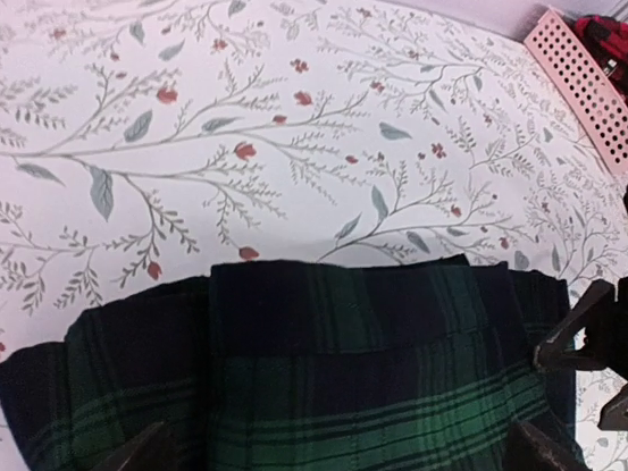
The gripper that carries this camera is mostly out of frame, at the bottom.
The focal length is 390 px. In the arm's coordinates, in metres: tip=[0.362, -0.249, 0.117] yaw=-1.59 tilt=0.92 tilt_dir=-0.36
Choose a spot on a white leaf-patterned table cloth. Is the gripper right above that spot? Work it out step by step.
White leaf-patterned table cloth: at (173, 131)
Spot straight below the gripper: (282, 434)
Error right in the image ≈ -0.072 m
Error up in the image ≈ 0.180 m
Image right, in the arm's axes = (cos(yaw), sin(yaw)) = (cos(-1.59), sin(-1.59)) = (-0.019, -1.000)
Image up, in the arm's axes = (-sin(yaw), cos(yaw)) = (1.000, -0.019)
Move = error right · image right + error up · image up = -0.072 · (-0.019, -1.000) + 0.180 · (1.000, -0.019) = (0.181, 0.069) m
New position = tip + move = (0.362, -0.249) + (0.181, 0.069) = (0.543, -0.180) m
Distance to move = √(0.181² + 0.069²) = 0.194 m
Lined up (within 0.02 m)? 0.194 ≥ 0.02, so no
